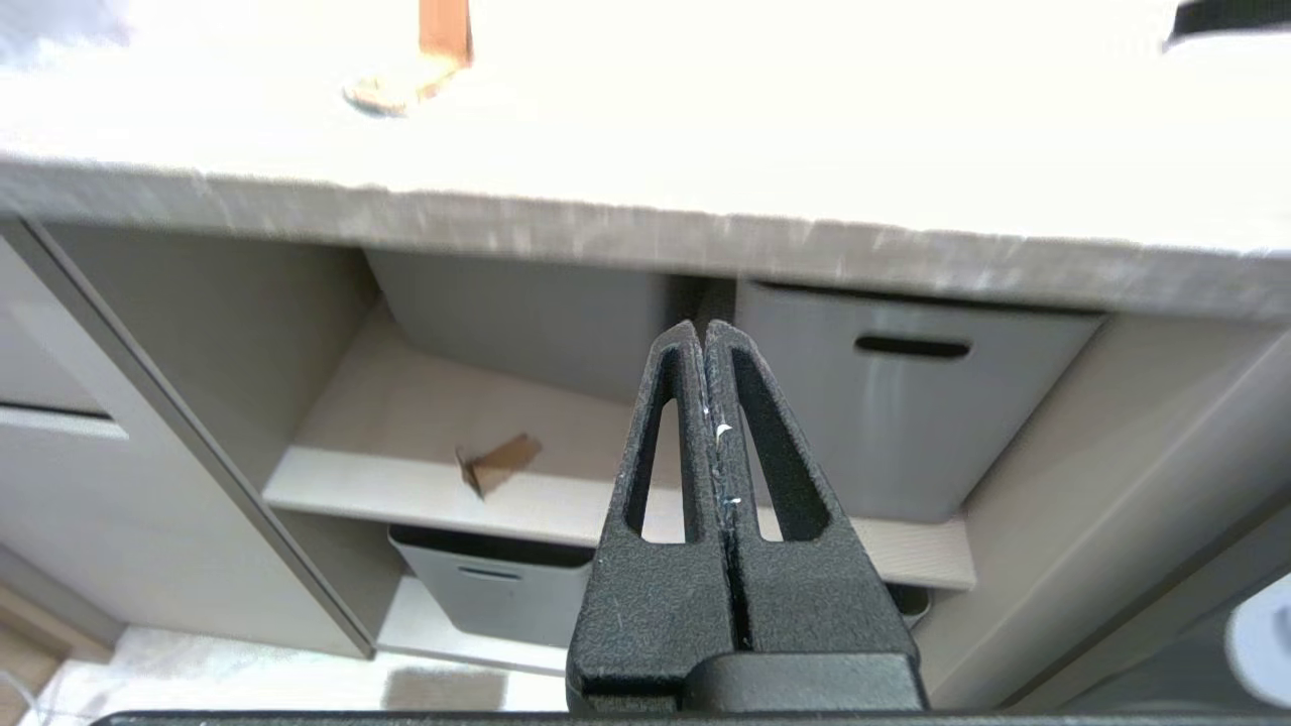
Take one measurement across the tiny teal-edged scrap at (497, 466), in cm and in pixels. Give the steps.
Physical size ≈ 7.8 cm
Endpoints: (461, 475), (534, 458)
Apparent size = √((534 - 461)² + (475 - 458)²) = 75 px
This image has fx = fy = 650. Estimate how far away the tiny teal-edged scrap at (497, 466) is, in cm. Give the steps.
Distance = focal length × physical size / apparent size = 650 × 7.8 / 75 = 67.6 cm
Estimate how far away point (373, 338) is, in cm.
82.0
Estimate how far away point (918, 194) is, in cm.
29.7
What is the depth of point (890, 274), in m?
0.304
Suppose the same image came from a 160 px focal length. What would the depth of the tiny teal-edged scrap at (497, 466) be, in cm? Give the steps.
Distance = focal length × physical size / apparent size = 160 × 7.8 / 75 = 16.6 cm
